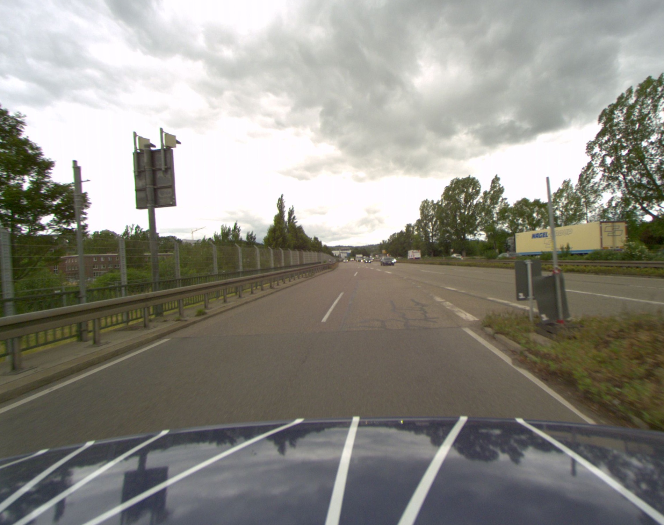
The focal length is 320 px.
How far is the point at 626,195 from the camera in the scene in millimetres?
36999

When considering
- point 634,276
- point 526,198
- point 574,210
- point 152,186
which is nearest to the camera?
point 152,186

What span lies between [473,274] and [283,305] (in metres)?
17.6

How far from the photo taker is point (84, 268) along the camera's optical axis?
7.12m

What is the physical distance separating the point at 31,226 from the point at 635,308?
49.5ft

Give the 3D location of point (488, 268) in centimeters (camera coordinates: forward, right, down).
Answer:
(3032, 1563, 57)

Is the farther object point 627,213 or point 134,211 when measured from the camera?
point 627,213

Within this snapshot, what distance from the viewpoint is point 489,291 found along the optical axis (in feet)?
41.4

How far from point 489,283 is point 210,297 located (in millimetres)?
13318

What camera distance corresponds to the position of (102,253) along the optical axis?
7622 mm

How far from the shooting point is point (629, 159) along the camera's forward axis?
1474 inches

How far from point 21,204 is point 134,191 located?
2.67m

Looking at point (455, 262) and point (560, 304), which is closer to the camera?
point (560, 304)

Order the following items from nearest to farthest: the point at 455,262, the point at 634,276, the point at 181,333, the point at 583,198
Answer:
the point at 181,333 < the point at 634,276 < the point at 455,262 < the point at 583,198

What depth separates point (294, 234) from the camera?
39.1 metres

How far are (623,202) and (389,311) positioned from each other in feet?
174

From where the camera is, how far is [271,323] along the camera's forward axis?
332 inches

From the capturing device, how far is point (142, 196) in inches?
390

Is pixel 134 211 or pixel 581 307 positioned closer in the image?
pixel 581 307

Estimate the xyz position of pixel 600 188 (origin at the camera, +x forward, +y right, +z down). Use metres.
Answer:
(46.27, 42.16, -11.55)

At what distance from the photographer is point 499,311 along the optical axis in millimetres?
8541

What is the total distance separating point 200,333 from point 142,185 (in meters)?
5.10

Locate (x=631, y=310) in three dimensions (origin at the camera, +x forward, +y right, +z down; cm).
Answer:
(778, 792, 128)
